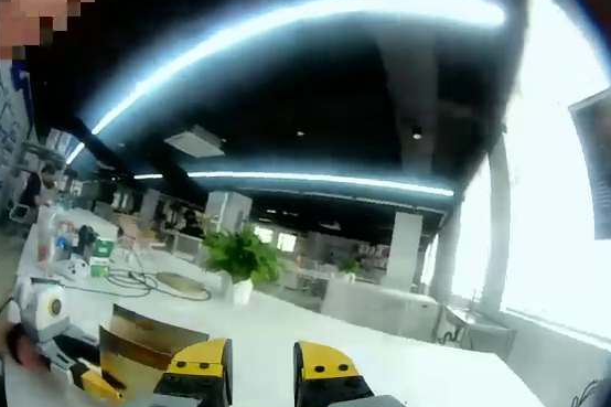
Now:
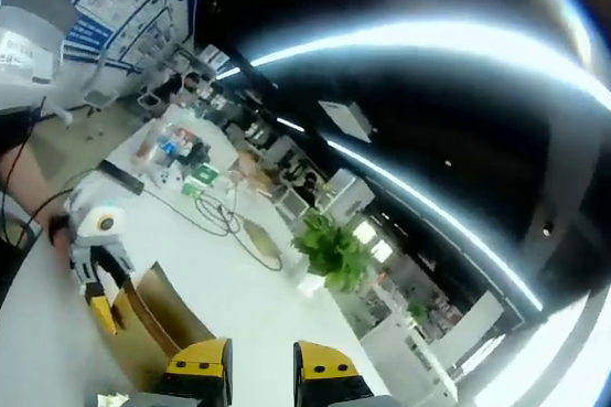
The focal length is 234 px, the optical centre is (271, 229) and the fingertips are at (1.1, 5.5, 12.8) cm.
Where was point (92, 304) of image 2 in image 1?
[84, 383]
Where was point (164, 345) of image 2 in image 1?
[159, 363]
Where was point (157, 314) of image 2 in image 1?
[141, 341]
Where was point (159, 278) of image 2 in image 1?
[125, 318]
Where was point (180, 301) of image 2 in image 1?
[152, 323]
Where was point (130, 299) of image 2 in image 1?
[114, 349]
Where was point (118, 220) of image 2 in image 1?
[63, 300]
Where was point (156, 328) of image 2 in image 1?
[146, 352]
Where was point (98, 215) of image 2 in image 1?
[47, 298]
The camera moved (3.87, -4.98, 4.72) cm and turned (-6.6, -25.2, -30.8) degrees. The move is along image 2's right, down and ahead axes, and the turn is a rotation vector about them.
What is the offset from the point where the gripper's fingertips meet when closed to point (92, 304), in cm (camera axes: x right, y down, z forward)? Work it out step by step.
Match in image 1: (84, 383)
Lens distortion: too large to triangulate
Depth ≈ 20.6 cm
Right of the camera ≈ -21.3 cm
Down from the camera ≈ 8.9 cm
Offset = (right, down, depth) - fingertips = (-21.3, 8.9, 20.6) - (1.1, 5.5, 12.8) = (-22.4, 3.4, 7.8) cm
Would closing now pinch that exact spot? no
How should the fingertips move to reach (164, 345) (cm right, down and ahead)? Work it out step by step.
Match in image 1: (159, 363)
Lens distortion: too large to triangulate
Depth ≈ 19.4 cm
Right of the camera ≈ -10.6 cm
Down from the camera ≈ 11.5 cm
Offset = (right, down, depth) - fingertips = (-10.6, 11.5, 19.4) - (1.1, 5.5, 12.8) = (-11.7, 6.0, 6.6) cm
Would closing now pinch that exact spot? no
